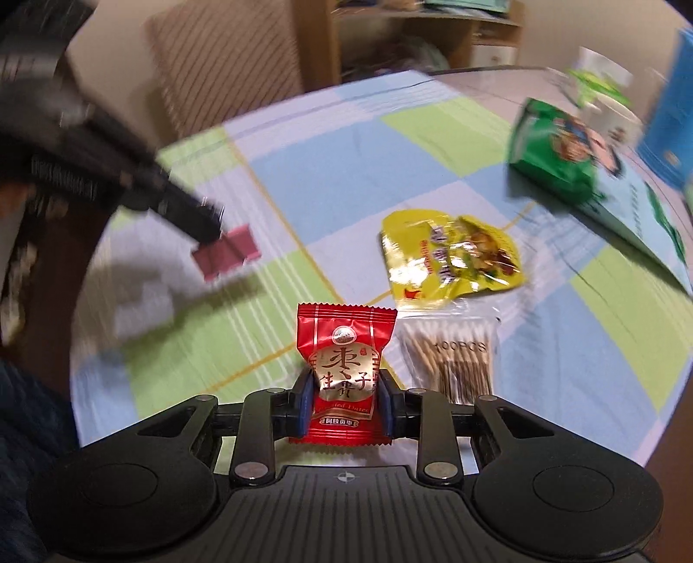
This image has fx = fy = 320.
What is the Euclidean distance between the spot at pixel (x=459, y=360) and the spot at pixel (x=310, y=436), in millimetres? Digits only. 87
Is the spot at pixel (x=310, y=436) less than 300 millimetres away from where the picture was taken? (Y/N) Y
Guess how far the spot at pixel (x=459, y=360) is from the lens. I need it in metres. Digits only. 0.164
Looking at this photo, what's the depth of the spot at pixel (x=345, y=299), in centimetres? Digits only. 21.2
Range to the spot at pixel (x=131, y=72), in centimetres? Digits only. 69.6
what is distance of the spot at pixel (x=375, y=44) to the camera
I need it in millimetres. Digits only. 1052
